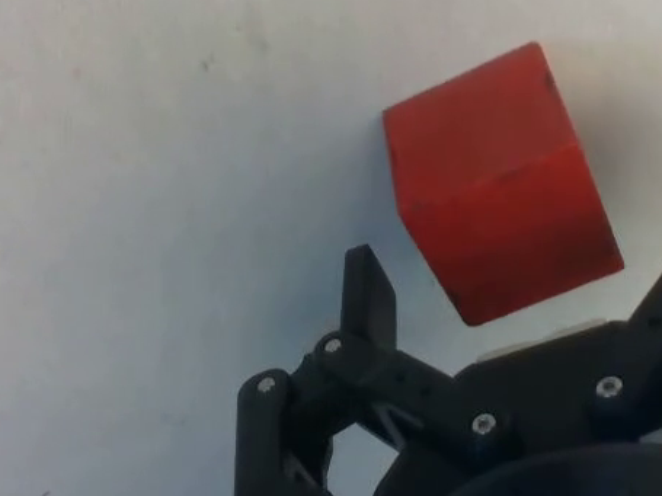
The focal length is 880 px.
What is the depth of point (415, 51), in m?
0.247
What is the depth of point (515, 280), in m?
0.243
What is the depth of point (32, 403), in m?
0.330
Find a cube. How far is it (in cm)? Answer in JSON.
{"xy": [498, 185], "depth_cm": 22.1}
